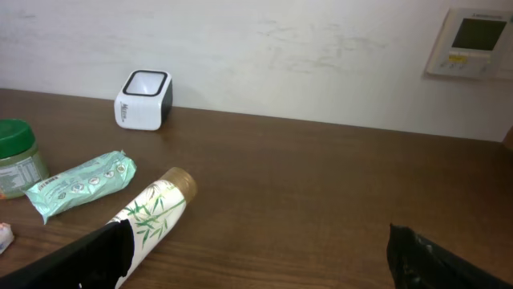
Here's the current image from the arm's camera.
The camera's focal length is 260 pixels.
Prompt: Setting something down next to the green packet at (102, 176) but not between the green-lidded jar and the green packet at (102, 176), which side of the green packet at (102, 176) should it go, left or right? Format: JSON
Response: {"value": "right"}

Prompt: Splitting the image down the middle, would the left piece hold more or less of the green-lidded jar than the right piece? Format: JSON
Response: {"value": "more"}

